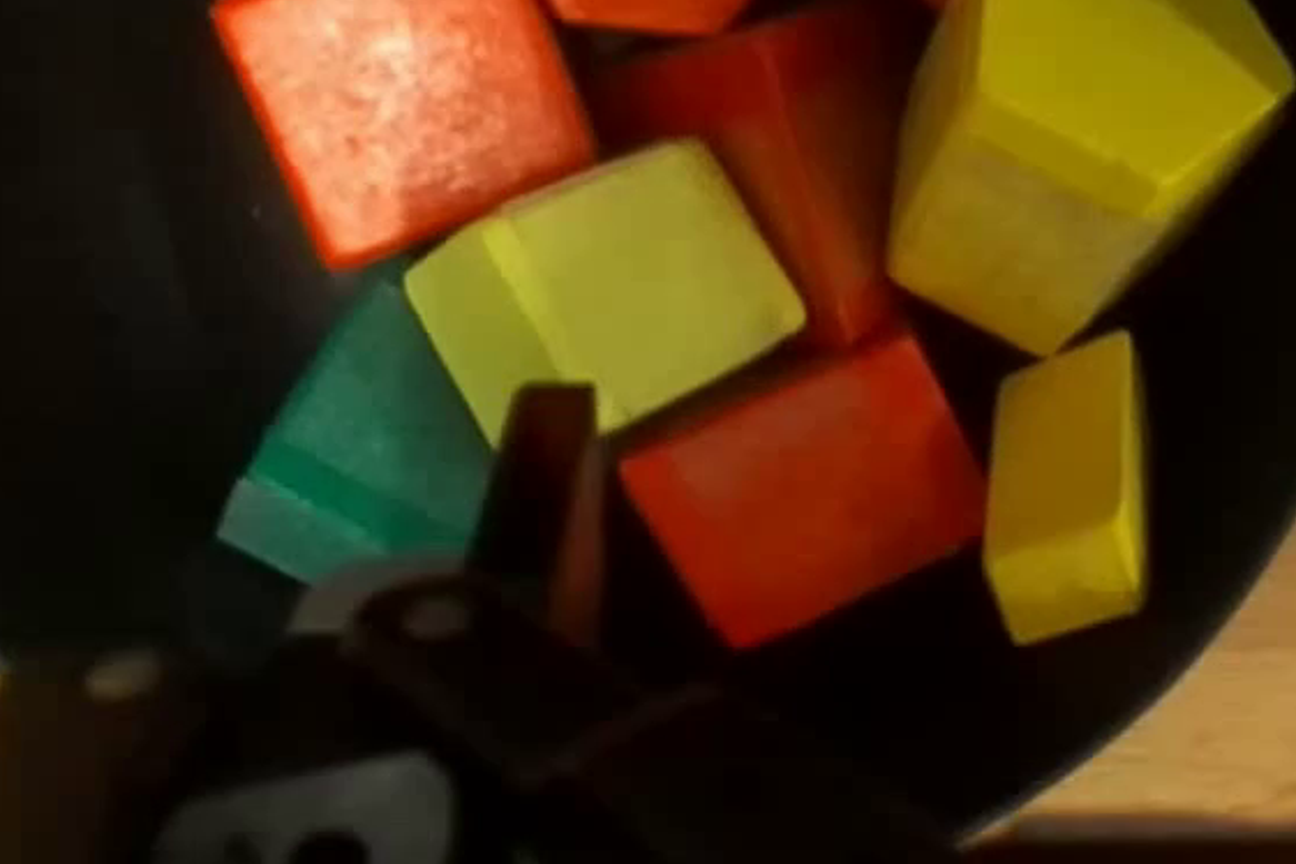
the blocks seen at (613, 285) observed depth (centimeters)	19.8
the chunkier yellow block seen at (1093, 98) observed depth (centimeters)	18.5
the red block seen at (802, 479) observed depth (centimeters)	21.3
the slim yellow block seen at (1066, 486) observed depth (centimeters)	20.0
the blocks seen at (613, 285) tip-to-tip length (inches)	1.6
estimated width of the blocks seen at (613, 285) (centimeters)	2.9
